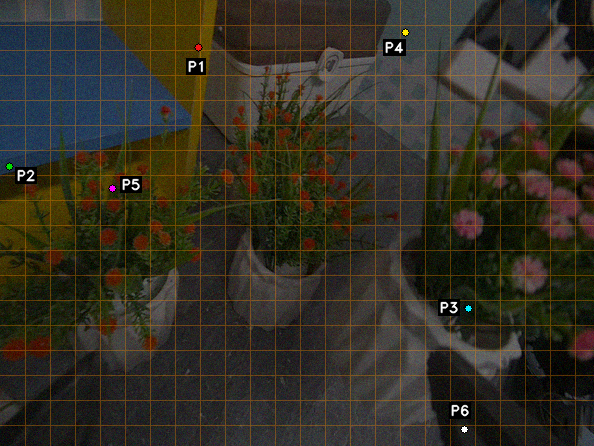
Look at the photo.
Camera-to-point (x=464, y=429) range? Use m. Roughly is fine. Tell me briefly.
It's about 0.09 metres away.
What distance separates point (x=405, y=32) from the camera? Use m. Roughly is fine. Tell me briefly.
0.66 metres or so.
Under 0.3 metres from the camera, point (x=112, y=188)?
Yes
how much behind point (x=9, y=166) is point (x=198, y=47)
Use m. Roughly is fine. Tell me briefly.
0.05 metres behind.
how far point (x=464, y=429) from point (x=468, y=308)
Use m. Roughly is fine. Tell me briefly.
Approximately 0.10 metres.
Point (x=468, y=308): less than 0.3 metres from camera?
Yes
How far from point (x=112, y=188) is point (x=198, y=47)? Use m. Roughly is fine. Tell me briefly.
Estimated: 0.13 metres.
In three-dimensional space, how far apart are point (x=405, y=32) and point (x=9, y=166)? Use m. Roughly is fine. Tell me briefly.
Close to 0.71 metres.
